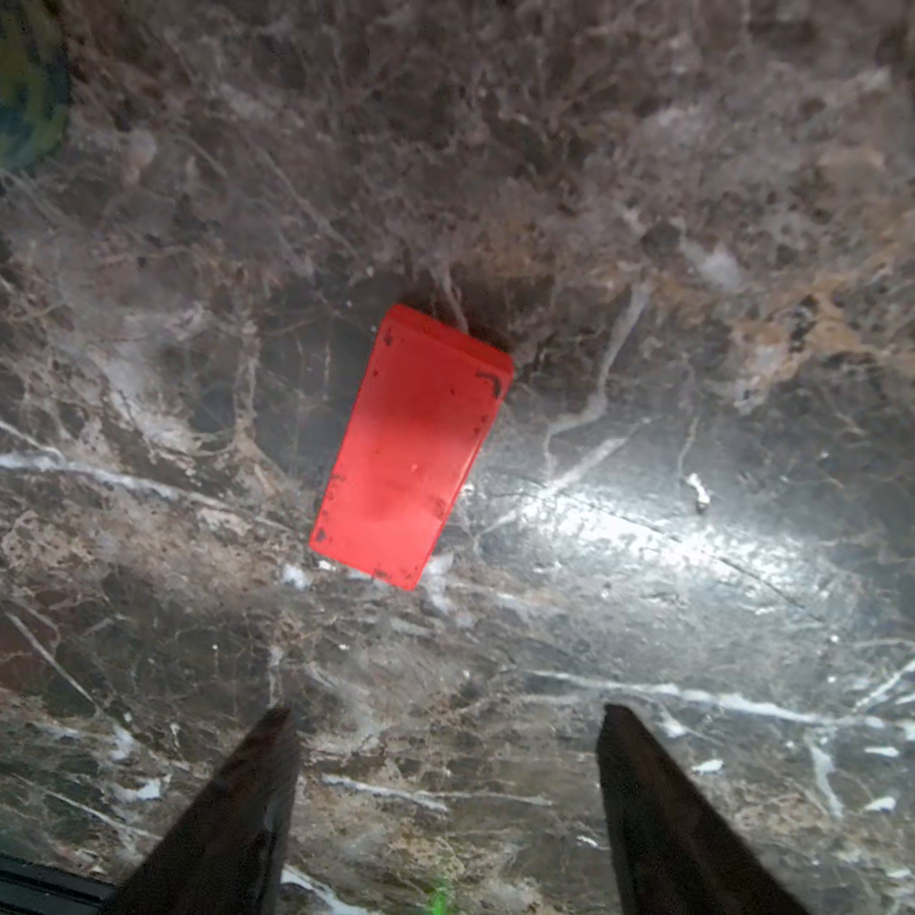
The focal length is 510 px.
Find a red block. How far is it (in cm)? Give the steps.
Pixel: (435, 383)
Edge pixels: (348, 423), (467, 475)
Size in pixels = √((467 - 348)² + (475 - 423)²) = 130 px
True size ≈ 2.9 cm
Distance from the camera = focal length · true size / size in pixels = 510 · 2.9 / 130 = 11.4 cm
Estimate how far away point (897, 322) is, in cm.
10.8
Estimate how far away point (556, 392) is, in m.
0.123
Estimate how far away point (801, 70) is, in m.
0.094
